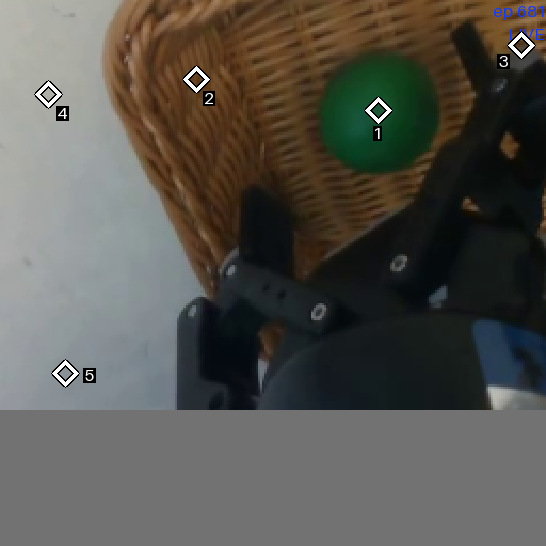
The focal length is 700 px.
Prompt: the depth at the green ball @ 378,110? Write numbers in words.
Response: twenty-four centimetres

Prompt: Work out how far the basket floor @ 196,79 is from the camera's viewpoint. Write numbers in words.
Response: twenty-five centimetres

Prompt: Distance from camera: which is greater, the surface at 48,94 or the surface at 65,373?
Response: the surface at 65,373

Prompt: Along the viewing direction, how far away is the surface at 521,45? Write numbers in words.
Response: twenty-seven centimetres

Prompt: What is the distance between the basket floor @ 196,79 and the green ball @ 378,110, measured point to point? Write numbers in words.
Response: seven centimetres

